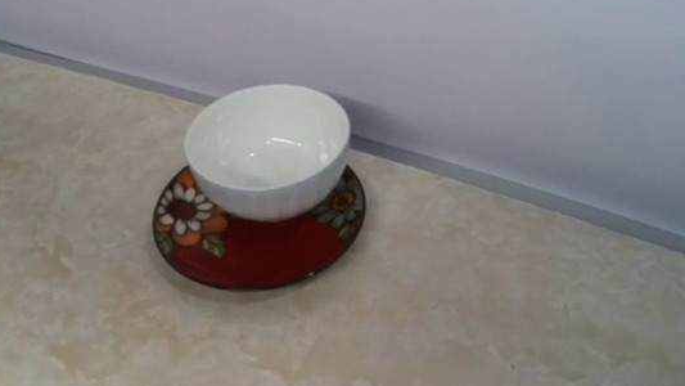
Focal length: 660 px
(1) Width of the bowl at (266, 148) please. Reply in plain English.
Solution: Somewhere near 11.3 cm.
(2) From this vantage point, how far off is the red plate at (226, 251)? Reply in plain English.
Solution: Close to 47.5 cm.
